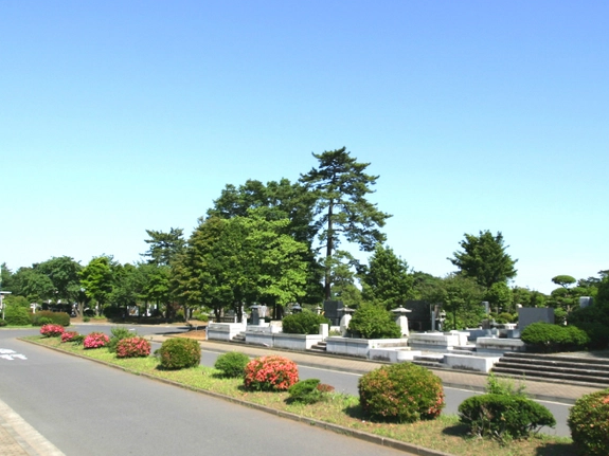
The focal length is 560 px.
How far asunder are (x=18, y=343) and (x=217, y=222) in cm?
2326

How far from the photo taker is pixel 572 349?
2024 cm

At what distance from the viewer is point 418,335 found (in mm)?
25396

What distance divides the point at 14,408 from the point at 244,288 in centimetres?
2754

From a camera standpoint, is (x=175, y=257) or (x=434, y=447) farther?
(x=175, y=257)

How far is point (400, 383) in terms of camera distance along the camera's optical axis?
10.1 meters

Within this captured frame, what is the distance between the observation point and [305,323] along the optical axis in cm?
2954

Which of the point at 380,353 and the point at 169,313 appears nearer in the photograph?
the point at 380,353

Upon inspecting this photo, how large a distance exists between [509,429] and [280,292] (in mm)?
31190

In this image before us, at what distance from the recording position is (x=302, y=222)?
46.2 metres

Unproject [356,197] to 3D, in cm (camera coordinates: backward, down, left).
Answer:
(-4668, -256, -434)

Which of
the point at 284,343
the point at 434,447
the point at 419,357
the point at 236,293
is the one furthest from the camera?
the point at 236,293

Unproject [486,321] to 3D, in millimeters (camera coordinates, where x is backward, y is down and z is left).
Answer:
(-34348, 5746, -11211)

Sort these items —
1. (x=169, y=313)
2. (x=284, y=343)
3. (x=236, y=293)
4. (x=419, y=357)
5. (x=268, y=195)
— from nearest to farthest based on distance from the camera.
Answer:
1. (x=419, y=357)
2. (x=284, y=343)
3. (x=236, y=293)
4. (x=268, y=195)
5. (x=169, y=313)

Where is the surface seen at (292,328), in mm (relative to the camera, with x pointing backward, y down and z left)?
(-29958, 5430, 632)

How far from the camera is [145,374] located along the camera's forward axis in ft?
60.4

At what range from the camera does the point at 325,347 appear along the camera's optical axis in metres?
27.1

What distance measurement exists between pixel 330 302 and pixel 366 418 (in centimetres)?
2520

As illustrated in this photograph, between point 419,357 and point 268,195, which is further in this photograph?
point 268,195

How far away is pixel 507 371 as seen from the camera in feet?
61.5

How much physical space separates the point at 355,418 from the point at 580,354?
11957 mm

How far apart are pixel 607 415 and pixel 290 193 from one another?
4500cm

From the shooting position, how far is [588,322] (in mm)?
22686
